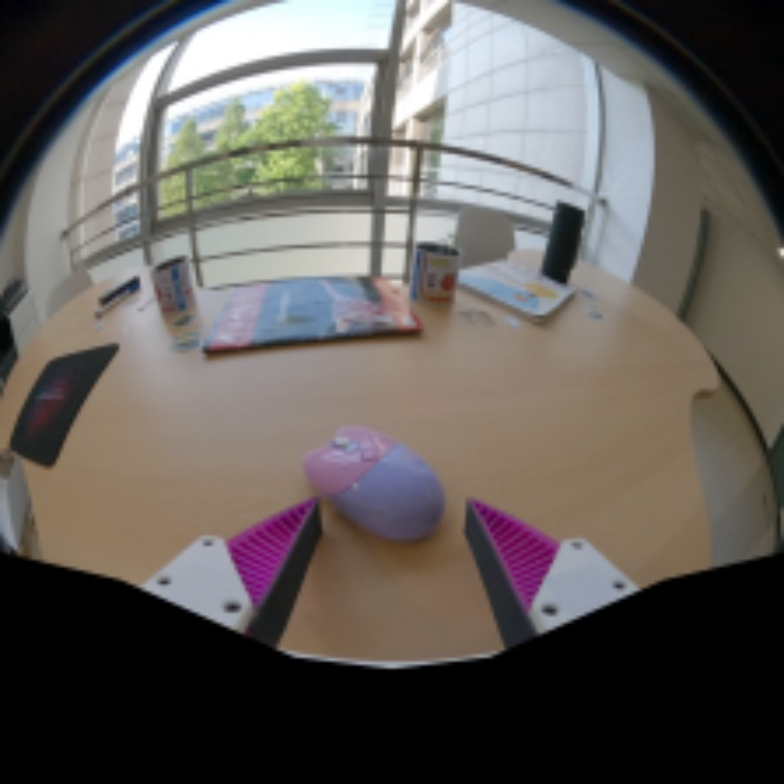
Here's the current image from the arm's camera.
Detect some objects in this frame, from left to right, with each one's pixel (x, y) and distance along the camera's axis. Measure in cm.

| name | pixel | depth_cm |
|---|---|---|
| paper booklet | [271, 313] | 39.5 |
| purple computer mouse | [369, 477] | 18.1 |
| white chair | [484, 236] | 127.5 |
| paper booklet | [537, 295] | 52.3 |
| black cylindrical speaker | [565, 232] | 57.1 |

